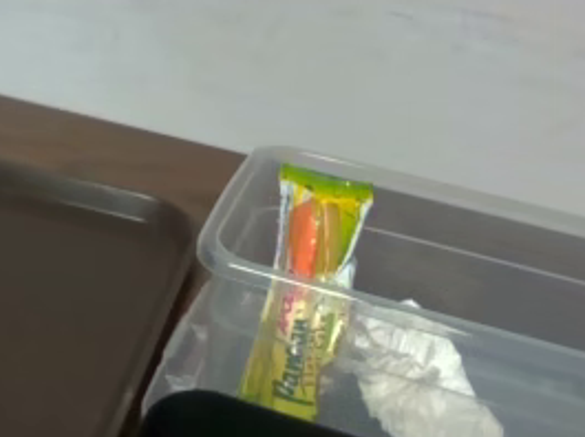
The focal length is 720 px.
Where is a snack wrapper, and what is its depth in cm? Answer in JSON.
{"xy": [327, 201], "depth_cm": 35.0}
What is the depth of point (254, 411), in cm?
28.8
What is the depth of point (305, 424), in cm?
28.5
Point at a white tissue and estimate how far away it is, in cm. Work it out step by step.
Position in the image: (420, 396)
Endpoints: (375, 417), (462, 365)
Span in pixels = √((462 − 375)² + (417 − 365)²) = 101 px
Physical span ≈ 4.6 cm
Distance = focal length × physical span ÷ span in pixels = 720 × 4.6 ÷ 101 = 32.8 cm
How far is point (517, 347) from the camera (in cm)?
30.6
